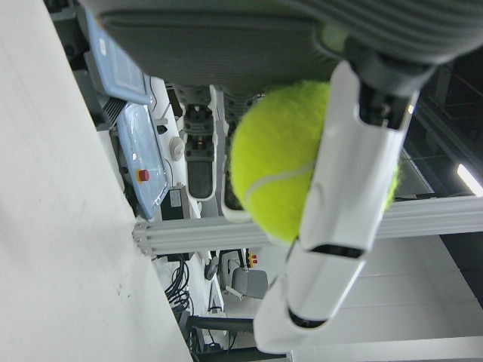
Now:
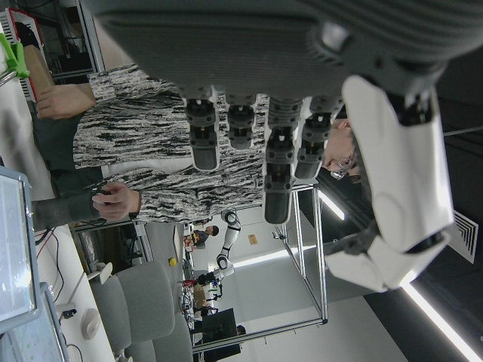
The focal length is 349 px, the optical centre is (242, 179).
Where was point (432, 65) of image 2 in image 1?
on the gripper
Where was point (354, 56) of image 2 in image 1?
on the gripper
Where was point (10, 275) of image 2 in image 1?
hidden
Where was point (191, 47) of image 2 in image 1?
on the gripper
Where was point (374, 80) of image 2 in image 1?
on the gripper
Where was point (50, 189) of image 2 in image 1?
hidden
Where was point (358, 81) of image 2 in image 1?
on the gripper
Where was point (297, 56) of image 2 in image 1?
on the gripper
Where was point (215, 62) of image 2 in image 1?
on the gripper
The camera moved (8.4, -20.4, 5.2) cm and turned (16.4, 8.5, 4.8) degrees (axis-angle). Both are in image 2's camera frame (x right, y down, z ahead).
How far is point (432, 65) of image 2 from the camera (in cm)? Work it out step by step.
In image 1: it moves with the camera, so can't triangulate
Estimated depth: about 7.0 cm
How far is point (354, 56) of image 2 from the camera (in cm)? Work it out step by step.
In image 1: it moves with the camera, so can't triangulate
Estimated depth: about 7.7 cm
